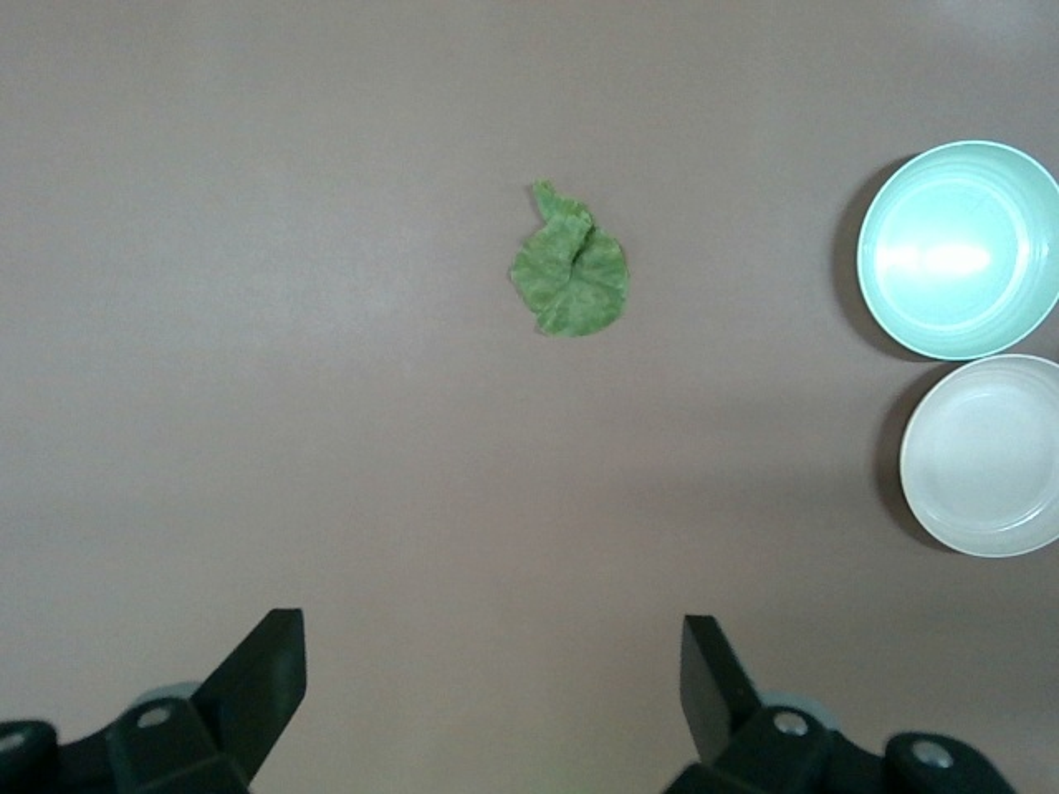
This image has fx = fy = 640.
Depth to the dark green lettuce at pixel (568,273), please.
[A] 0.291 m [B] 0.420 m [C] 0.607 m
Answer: C
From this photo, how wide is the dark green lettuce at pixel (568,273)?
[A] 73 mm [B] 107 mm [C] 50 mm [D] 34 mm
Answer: B
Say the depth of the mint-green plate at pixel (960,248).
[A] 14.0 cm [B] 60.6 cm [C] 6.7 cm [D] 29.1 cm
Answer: B
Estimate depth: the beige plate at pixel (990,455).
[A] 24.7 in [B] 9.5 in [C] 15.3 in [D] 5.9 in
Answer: A
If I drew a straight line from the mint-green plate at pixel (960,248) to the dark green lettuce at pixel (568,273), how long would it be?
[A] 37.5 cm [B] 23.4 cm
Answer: A
